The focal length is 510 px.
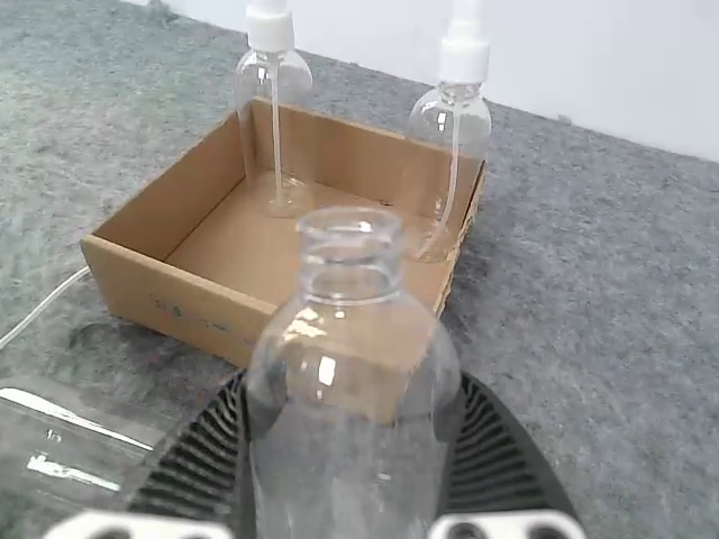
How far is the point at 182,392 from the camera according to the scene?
11.24 inches

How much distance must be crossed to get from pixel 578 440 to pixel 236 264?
0.25 m

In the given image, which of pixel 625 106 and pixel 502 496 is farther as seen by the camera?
pixel 625 106

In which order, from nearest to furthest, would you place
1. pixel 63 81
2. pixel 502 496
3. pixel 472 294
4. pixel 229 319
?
pixel 502 496 → pixel 229 319 → pixel 472 294 → pixel 63 81

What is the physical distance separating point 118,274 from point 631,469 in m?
0.32

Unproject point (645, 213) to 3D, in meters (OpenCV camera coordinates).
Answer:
(0.245, -0.051, 0.452)

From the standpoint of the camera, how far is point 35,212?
0.39 m

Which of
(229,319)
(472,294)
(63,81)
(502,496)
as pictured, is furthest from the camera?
(63,81)

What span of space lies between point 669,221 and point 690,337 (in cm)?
12.7

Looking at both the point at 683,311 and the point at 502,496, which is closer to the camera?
the point at 502,496

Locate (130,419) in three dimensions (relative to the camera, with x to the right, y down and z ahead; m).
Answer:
(-0.127, 0.079, 0.272)

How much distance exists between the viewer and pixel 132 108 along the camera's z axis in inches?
19.83

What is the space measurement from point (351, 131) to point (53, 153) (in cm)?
26.5

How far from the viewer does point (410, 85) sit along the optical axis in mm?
587

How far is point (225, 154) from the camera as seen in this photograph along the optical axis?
39.3cm

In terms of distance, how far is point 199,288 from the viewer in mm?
264

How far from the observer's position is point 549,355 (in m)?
0.35

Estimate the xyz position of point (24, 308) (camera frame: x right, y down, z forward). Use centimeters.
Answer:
(-22.5, 2.4, 33.1)

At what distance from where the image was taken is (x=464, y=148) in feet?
1.08

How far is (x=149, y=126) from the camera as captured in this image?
485 millimetres

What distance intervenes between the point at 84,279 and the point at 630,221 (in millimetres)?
432

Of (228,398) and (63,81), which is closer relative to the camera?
(228,398)

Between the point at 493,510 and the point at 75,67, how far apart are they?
626mm
